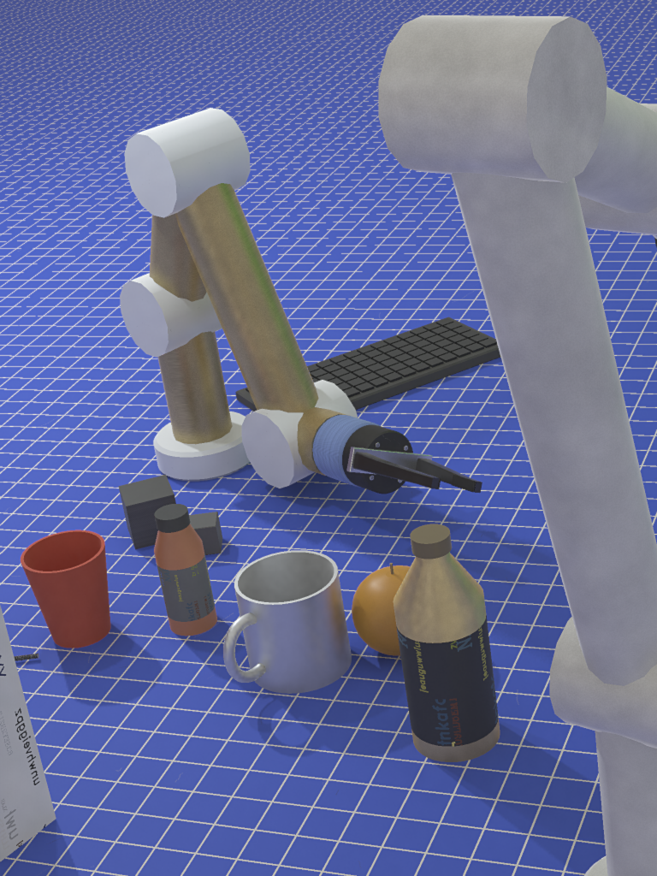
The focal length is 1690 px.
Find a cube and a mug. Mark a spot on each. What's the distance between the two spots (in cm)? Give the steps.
Cube: at (208, 531), depth: about 164.7 cm
Mug: at (292, 630), depth: about 139.2 cm
Difference across the image: about 11.1 cm
Depth difference = 164.7 - 139.2 = 25.5 cm
Total distance = sqrt(difference across the image^2 + depth difference^2) = sqrt(11.1^2 + 25.5^2) = 27.8 cm
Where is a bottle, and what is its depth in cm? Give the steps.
Position in the image: (183, 572)
Opposite edges: (169, 505), (195, 634)
Size in pixels = sqrt((195 - 169)^2 + (634 - 505)^2) = 132 px
Actual size: about 12.2 cm
Distance from the camera = focal length * actual size / size in pixels = 1690 * 12.2 / 132 = 156.2 cm
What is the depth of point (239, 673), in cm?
139.6
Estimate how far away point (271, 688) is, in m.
1.43
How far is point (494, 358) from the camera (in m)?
1.99
